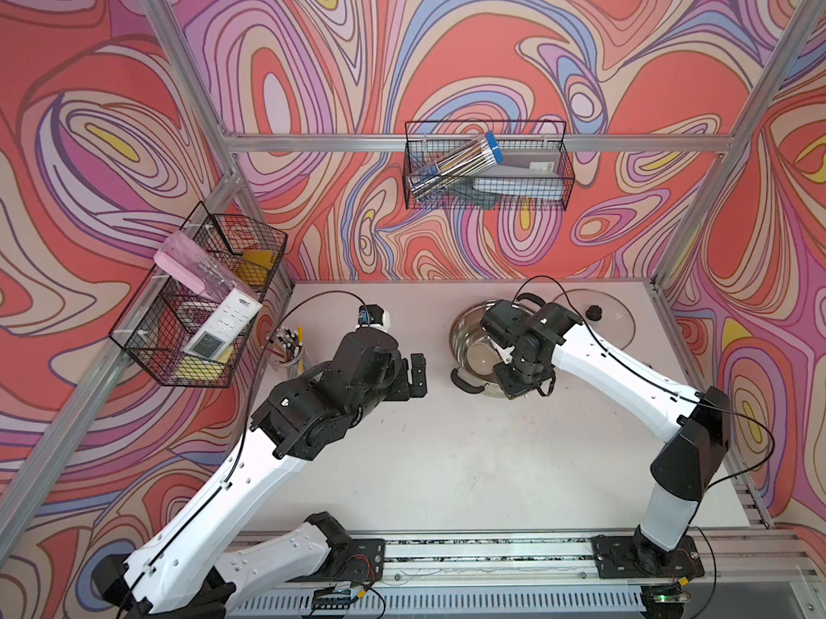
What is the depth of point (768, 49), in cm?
78.6
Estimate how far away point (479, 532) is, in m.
0.795
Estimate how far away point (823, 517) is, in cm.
71.4
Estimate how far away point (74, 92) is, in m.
0.564
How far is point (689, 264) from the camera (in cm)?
111.4
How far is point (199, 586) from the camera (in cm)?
39.4
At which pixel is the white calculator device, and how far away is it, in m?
(221, 328), 0.698 m
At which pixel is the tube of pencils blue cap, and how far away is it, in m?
(464, 163), 0.800 m
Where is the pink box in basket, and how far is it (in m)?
(190, 262), 0.720 m
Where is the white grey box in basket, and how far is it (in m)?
(519, 172), 0.901 m
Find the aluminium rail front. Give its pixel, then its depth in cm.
(764, 555), 77.2 cm
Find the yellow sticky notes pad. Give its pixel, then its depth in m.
(197, 368), 0.660 m
